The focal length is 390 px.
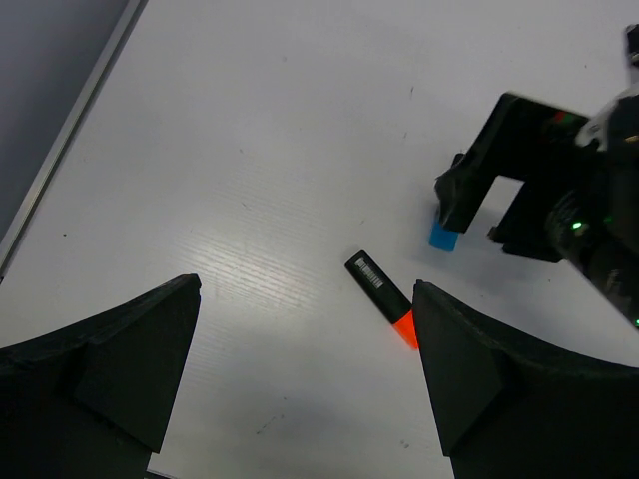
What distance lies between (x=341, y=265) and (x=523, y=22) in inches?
14.59

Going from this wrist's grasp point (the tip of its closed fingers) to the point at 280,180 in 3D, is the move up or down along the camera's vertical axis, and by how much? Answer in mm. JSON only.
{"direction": "up", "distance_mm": 79}

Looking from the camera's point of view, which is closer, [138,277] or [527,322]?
[138,277]

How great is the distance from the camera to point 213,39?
40.8 cm

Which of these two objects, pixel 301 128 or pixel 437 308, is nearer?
pixel 437 308

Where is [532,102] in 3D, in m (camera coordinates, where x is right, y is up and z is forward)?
(0.127, 0.084, 0.232)

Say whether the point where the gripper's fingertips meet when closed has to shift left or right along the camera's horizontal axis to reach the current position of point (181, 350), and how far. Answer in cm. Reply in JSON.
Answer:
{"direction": "left", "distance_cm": 4.1}

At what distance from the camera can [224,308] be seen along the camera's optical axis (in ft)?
1.178

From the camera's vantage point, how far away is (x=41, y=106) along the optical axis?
0.382 m

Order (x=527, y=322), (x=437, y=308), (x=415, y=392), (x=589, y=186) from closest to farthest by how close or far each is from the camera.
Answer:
(x=437, y=308) → (x=589, y=186) → (x=415, y=392) → (x=527, y=322)

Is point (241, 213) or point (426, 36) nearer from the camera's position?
point (241, 213)

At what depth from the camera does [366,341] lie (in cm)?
37.0

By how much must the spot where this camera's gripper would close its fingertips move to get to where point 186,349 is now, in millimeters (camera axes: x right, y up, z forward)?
(-41, -21, -12)

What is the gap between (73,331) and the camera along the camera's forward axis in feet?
0.296

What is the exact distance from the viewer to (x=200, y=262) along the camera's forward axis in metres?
0.364

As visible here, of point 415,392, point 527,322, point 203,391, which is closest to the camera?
point 203,391

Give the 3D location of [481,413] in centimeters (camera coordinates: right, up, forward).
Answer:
(3.5, -3.7, 8.5)

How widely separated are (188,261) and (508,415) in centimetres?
33.0

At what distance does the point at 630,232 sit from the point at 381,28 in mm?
366

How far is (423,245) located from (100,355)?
0.347 metres

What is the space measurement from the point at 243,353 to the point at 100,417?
278mm

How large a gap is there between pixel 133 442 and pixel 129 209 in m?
0.308

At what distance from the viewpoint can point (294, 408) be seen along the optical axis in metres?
0.351

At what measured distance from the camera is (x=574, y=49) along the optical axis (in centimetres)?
46.5

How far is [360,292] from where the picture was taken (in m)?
0.377

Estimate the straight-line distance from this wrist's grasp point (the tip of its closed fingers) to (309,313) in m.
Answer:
0.224

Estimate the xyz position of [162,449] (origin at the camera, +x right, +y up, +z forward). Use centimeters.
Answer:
(-13.4, -17.6, 33.2)
